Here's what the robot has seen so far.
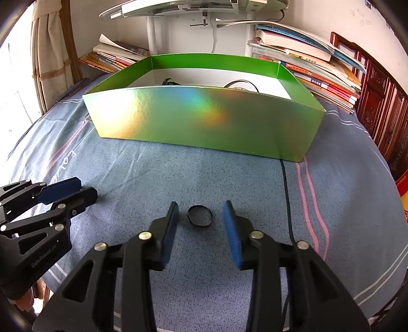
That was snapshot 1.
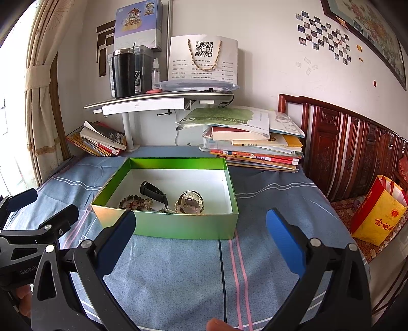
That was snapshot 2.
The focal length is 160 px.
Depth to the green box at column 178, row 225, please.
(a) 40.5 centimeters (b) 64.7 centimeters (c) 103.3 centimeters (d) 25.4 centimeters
d

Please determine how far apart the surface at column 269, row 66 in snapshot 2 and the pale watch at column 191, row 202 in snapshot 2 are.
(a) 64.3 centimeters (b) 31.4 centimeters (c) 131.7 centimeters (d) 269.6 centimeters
a

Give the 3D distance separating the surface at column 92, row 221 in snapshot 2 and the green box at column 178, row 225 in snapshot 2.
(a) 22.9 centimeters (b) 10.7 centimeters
a

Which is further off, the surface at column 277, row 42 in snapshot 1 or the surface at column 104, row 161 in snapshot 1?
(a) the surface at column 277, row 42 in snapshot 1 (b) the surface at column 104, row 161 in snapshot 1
a

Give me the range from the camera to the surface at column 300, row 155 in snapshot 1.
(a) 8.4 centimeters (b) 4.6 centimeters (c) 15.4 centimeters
c

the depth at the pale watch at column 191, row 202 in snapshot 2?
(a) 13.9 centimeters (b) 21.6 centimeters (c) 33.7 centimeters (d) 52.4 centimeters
c

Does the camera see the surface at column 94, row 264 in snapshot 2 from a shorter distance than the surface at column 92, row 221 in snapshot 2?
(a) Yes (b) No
a

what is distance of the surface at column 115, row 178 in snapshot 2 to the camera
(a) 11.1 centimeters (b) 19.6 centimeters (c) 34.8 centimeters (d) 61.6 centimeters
c

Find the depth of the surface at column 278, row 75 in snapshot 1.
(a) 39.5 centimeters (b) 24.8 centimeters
b

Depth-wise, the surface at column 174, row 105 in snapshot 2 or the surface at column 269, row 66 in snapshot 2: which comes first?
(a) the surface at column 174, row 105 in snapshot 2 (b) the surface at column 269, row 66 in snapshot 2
a

